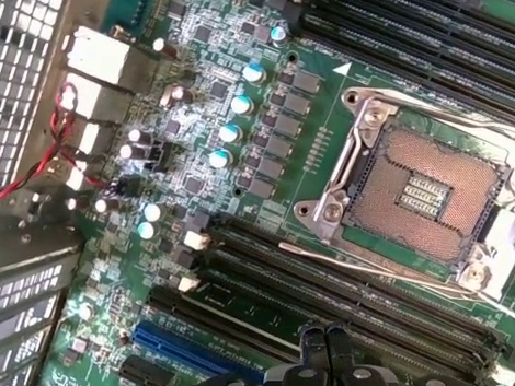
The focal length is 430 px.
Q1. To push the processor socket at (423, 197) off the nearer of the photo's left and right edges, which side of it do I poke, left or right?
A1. left

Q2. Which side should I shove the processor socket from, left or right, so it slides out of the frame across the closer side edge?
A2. left

